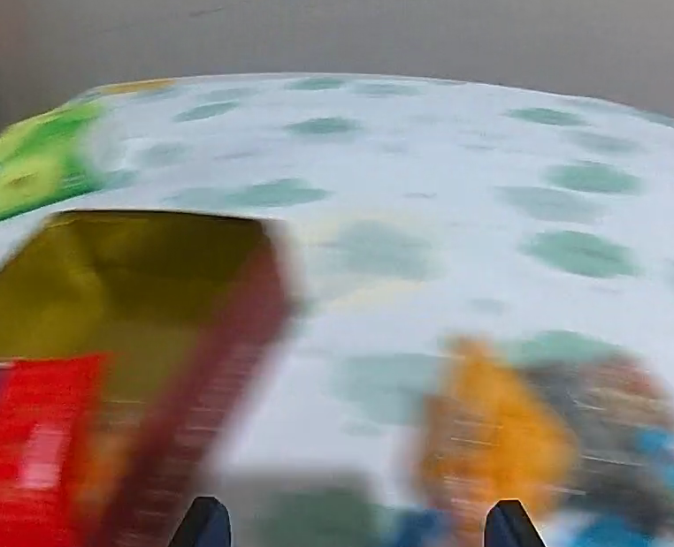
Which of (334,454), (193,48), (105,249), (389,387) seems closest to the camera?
(334,454)

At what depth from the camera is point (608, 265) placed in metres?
0.291

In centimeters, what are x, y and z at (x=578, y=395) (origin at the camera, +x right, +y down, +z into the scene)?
(9.4, 4.5, 19.4)

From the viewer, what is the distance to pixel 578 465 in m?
0.169

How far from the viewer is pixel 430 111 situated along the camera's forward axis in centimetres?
48.4

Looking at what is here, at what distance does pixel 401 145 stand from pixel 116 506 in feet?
1.141

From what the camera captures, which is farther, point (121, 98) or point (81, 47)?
point (81, 47)

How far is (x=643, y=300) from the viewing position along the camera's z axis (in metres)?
0.266

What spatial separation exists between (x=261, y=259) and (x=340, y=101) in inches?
13.03

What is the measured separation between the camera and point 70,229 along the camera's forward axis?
0.324 metres

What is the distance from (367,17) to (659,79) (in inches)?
25.59

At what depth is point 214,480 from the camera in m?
0.214

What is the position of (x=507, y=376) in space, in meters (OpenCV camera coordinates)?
(0.055, 0.032, 0.168)

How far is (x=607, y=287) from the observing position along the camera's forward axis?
0.276 meters

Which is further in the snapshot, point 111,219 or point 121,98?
point 121,98

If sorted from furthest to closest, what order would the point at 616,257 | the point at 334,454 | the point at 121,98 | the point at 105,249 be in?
the point at 121,98, the point at 105,249, the point at 616,257, the point at 334,454

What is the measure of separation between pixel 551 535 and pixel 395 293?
0.501 ft

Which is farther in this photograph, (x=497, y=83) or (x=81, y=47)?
(x=81, y=47)

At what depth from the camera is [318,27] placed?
1229mm

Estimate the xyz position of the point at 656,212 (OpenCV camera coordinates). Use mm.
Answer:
(218, -50, 329)

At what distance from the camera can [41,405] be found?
0.210 meters

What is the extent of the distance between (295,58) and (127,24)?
1.925 ft

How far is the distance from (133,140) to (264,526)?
46.1 centimetres
